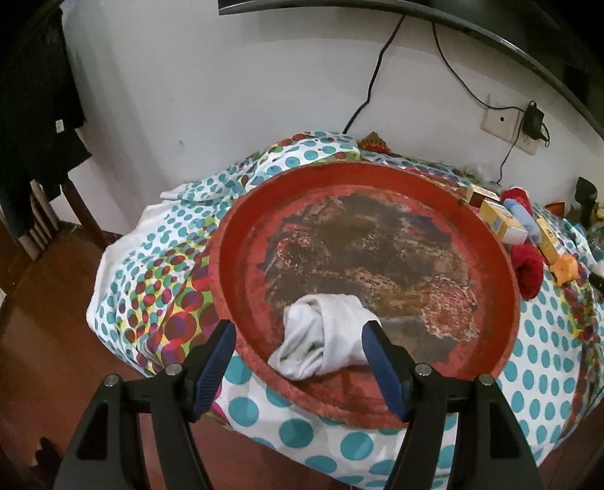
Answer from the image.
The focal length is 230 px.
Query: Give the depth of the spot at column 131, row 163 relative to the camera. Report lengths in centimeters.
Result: 62.0 centimeters
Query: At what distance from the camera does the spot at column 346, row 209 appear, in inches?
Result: 11.4 inches
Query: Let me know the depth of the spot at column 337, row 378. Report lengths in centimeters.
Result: 15.8 centimeters
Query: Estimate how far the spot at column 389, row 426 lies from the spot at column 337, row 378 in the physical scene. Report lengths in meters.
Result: 0.061 meters
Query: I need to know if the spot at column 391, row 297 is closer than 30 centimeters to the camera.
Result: yes
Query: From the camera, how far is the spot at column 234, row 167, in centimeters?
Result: 52.1 centimeters
